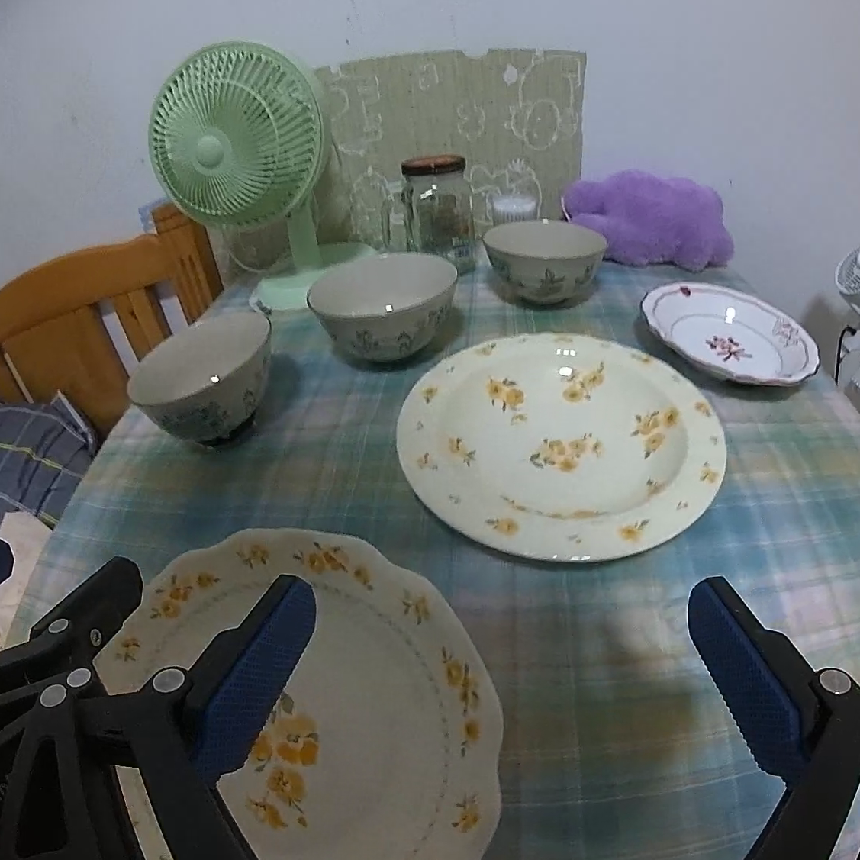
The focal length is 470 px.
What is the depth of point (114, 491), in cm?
29.3
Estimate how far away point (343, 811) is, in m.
0.151
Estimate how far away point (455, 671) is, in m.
0.184
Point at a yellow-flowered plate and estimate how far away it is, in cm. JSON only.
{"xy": [549, 444], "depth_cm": 31.7}
